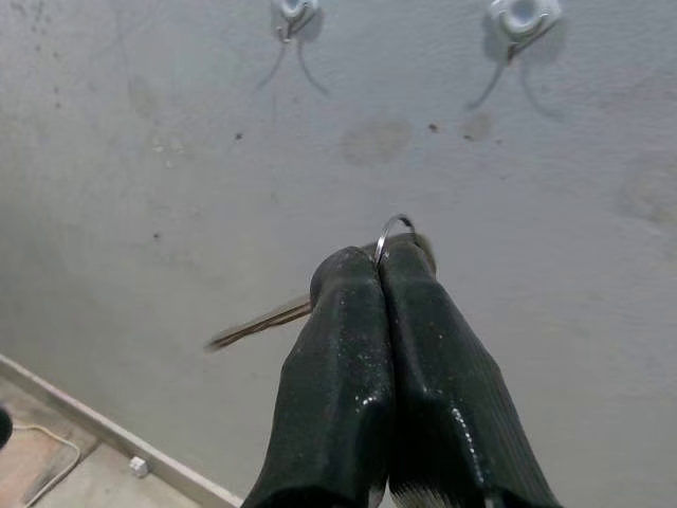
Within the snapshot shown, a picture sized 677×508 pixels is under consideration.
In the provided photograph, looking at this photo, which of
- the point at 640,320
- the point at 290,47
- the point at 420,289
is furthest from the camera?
the point at 290,47

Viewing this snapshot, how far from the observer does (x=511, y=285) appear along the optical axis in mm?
422

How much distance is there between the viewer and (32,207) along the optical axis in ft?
2.727

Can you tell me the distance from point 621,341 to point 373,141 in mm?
302

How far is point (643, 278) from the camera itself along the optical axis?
365 millimetres

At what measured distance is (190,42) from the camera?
1.647 ft

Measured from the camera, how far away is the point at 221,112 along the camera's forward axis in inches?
20.36

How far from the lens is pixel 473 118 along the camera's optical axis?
38.5 cm

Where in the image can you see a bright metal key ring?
(395,225)

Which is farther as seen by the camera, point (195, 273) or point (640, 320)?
point (195, 273)

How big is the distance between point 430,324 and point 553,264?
1.247 ft

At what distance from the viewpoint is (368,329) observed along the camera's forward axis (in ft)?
0.212

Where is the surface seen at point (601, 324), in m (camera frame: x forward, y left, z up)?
(0.395, -0.246, -0.072)

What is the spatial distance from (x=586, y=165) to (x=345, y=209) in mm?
238

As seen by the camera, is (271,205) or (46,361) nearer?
(271,205)

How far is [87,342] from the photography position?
906 millimetres

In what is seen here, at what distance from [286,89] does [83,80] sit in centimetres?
35.3

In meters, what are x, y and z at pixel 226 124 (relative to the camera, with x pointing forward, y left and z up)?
(0.520, 0.134, 0.149)
